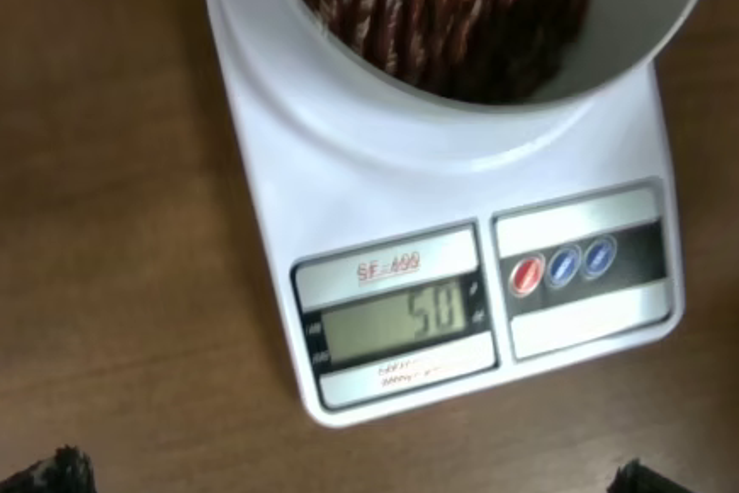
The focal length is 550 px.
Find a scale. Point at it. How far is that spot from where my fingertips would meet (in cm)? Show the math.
Where the fingertips would meet: pixel (355, 490), depth ≈ 9.5 cm
Scale: pixel (471, 242), depth ≈ 19.9 cm
Forward = object depth - fingertip depth = 19.9 - 9.5 = 10.4 cm
Right of the fingertips ≈ 4.1 cm
Down from the fingertips ≈ -5.3 cm
Straight-line distance = sqrt(forward^2 + right^2 + down^2) = sqrt(10.4^2 + 4.1^2 + (-5.3)^2) = 12.4 cm
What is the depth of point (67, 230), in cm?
20.1
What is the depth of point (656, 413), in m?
0.23
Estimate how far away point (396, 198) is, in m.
0.19
